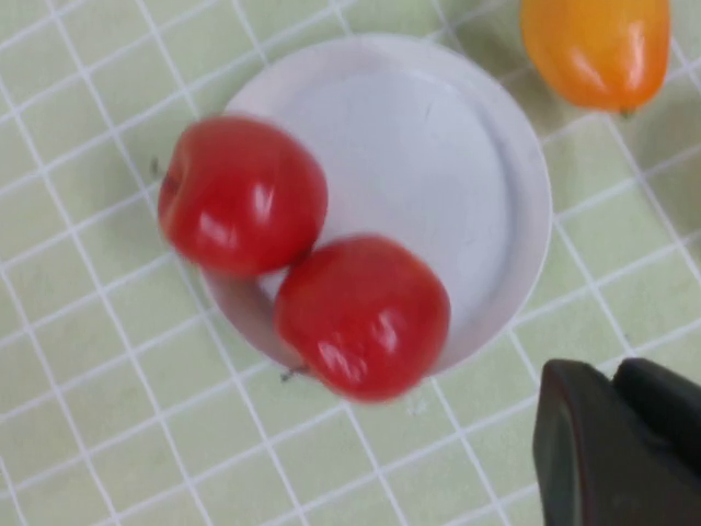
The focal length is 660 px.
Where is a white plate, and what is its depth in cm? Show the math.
Position in the image: (429, 153)
Edges: (316, 46), (522, 304)
Size in pixels = √((522 − 316)² + (304 − 46)²) = 330 px
Actual size ≈ 17.4 cm
Depth = focal length × actual size ÷ size in pixels = 660 × 17.4 ÷ 330 = 34.8 cm
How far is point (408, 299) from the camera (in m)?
0.285
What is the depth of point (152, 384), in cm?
37.3
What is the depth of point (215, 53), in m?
0.386
